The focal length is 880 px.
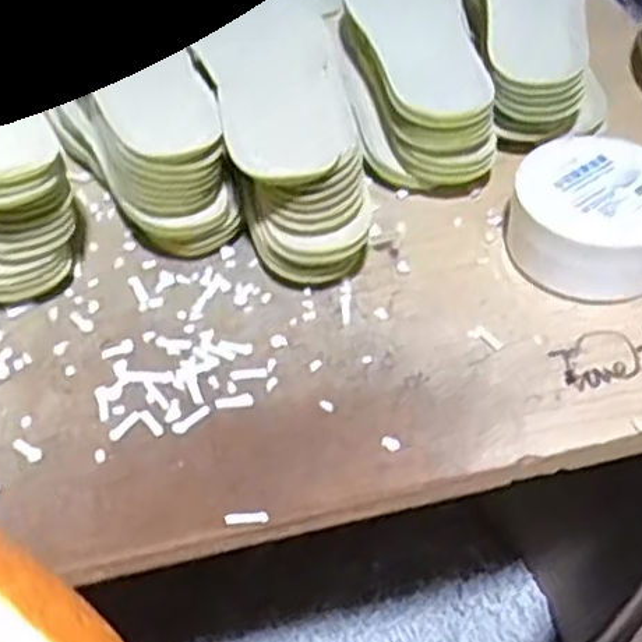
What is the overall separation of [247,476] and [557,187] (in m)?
0.26

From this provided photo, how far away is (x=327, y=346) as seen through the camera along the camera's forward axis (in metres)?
0.52

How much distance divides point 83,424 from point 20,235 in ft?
0.41

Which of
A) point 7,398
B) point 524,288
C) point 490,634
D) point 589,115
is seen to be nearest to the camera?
point 7,398

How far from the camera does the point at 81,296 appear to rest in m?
0.55

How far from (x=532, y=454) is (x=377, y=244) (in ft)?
0.60

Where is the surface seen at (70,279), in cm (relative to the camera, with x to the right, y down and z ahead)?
(-15.7, -2.6, 55.8)

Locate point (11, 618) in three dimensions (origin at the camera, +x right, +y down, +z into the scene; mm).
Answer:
(-96, 92, 271)

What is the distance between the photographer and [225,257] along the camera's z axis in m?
0.57

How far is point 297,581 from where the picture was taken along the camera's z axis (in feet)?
3.08

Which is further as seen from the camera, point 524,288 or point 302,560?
point 302,560

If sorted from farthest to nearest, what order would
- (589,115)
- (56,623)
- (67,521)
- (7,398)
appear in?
1. (589,115)
2. (7,398)
3. (67,521)
4. (56,623)

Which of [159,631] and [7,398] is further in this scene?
[159,631]

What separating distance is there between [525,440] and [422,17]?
414 millimetres

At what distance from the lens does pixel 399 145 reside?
1.985 ft

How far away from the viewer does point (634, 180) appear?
0.53 meters

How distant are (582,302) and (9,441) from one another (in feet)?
1.13

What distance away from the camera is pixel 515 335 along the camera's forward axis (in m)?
0.52

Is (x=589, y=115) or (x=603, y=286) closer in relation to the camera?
(x=603, y=286)

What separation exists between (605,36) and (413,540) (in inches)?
21.16

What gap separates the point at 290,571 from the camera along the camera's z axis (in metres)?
0.94

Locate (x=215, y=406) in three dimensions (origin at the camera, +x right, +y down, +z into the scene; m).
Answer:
(-0.058, 0.047, 0.483)

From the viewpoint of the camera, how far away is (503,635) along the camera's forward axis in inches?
34.08
